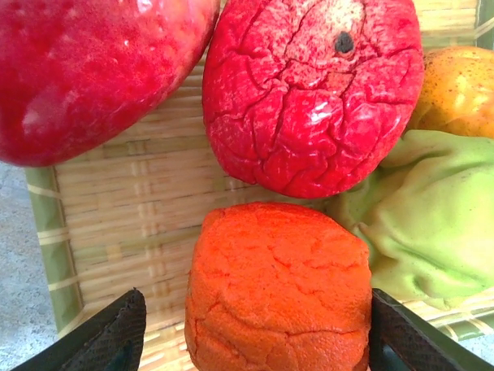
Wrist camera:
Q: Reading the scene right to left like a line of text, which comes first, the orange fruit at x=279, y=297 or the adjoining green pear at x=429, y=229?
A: the adjoining green pear
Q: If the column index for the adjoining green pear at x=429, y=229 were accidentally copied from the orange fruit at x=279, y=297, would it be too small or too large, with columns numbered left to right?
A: too small
